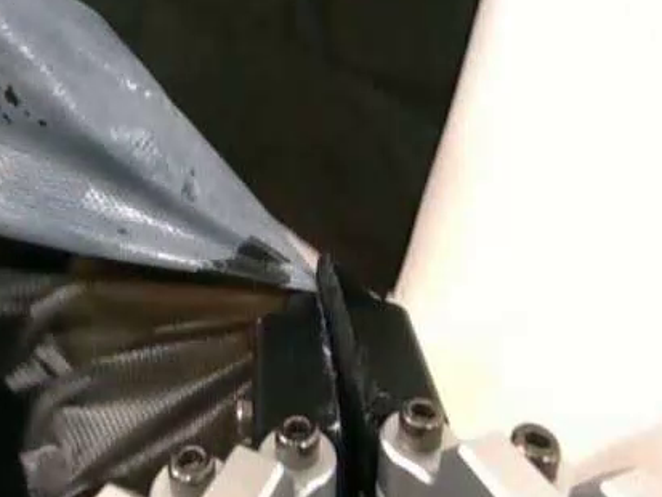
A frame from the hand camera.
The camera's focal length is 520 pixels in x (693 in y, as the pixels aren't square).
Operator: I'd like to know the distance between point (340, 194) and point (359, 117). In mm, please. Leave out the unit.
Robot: 48
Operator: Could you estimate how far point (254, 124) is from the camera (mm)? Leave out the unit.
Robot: 381
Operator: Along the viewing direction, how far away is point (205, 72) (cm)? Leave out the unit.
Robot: 36.8
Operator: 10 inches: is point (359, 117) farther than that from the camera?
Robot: Yes.
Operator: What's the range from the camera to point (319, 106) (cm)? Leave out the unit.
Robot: 35.4
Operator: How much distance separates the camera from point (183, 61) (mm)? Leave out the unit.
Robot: 365
